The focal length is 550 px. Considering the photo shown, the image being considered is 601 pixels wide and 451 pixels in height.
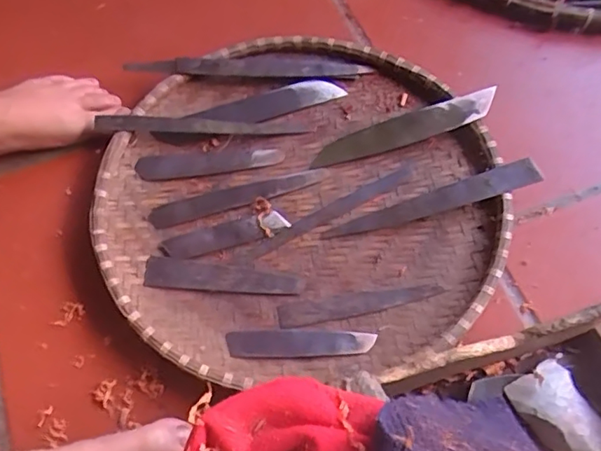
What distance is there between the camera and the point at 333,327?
1.414 feet

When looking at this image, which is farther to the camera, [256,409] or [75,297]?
[75,297]

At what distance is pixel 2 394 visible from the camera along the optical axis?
1.382ft

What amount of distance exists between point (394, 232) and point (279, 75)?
185 mm

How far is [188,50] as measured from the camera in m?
0.519

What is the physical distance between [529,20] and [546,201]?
17.2 cm

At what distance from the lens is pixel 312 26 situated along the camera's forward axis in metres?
0.538

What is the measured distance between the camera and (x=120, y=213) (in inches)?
18.51

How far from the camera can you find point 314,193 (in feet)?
1.580

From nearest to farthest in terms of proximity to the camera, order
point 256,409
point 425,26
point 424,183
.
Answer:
point 256,409, point 424,183, point 425,26

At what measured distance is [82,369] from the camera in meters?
0.428

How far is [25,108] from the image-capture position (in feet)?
1.556

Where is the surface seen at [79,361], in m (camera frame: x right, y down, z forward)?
(-0.173, 0.106, 0.430)

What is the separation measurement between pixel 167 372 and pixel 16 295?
15.0cm

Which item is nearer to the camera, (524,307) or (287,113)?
(524,307)

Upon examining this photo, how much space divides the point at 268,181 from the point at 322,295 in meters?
0.115

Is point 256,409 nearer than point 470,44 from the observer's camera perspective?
Yes

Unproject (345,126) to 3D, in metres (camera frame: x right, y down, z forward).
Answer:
(0.042, -0.092, 0.510)

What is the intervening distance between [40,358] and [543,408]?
1.208ft

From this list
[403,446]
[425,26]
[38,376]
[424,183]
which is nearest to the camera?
[403,446]

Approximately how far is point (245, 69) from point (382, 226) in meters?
0.197

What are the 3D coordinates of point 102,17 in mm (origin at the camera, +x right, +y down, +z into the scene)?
(-205, -215, 567)

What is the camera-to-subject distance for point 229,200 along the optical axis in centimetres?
48.1
